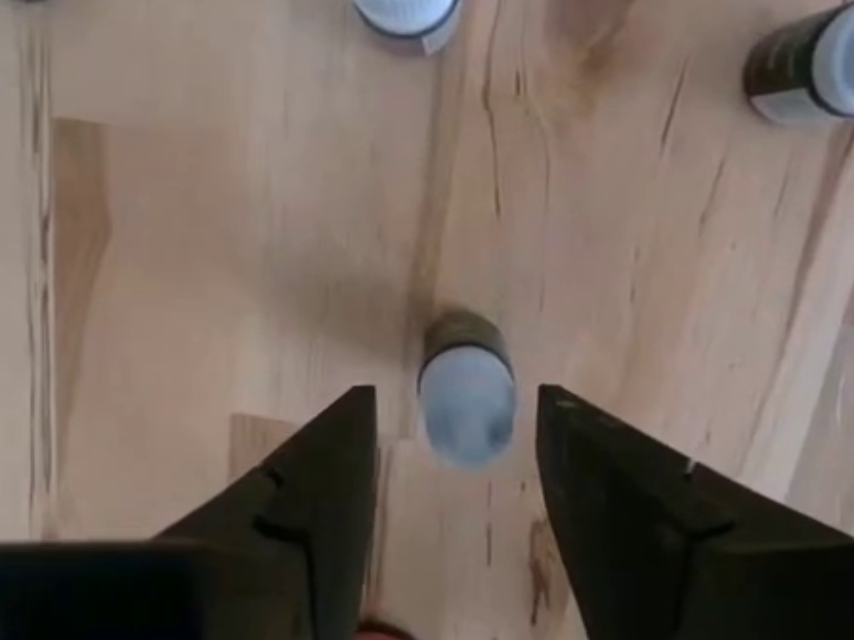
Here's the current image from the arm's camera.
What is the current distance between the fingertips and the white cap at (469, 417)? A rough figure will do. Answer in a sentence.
The separation between the fingertips and the white cap at (469, 417) measures 7 mm.
